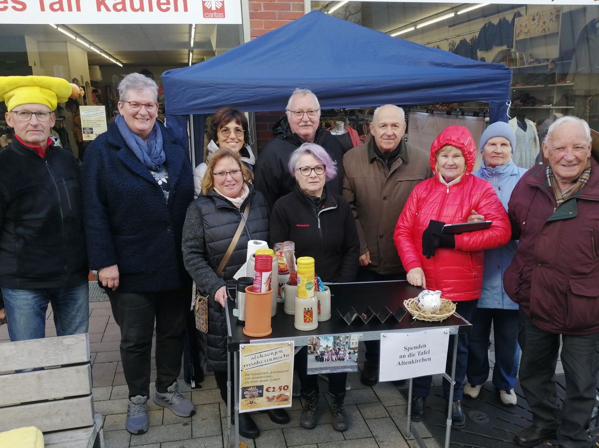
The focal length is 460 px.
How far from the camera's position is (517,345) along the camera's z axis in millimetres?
3150

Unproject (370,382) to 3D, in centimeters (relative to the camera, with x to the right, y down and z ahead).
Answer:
(53, 119, 346)

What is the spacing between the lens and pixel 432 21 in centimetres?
534

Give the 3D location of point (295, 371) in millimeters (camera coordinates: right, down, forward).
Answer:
(-31, 1089, 3418)

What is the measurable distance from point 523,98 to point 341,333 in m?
4.77

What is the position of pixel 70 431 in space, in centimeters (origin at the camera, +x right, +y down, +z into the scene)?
(-109, 99, 221)

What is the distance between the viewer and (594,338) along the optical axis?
96.2 inches

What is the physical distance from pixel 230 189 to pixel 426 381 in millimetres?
1742

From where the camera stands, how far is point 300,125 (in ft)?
10.6

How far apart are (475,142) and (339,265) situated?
8.17 ft

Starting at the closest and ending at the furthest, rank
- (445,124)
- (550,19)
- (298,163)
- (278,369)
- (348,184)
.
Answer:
(278,369) → (298,163) → (348,184) → (445,124) → (550,19)

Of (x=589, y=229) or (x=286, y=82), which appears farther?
(x=286, y=82)

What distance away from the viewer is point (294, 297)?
92.2 inches

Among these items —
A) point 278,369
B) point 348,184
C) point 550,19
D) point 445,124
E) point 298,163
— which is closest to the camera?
point 278,369

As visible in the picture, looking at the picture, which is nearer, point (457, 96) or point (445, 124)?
point (457, 96)

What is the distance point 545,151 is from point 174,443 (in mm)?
2731

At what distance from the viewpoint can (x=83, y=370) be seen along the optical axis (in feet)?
7.12

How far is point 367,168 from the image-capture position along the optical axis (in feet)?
10.5

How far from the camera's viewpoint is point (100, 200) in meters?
2.59

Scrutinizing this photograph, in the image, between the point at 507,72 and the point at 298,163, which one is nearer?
the point at 298,163

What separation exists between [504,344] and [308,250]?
1.51m

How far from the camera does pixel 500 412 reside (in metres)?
3.09

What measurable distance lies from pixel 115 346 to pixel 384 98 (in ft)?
10.2
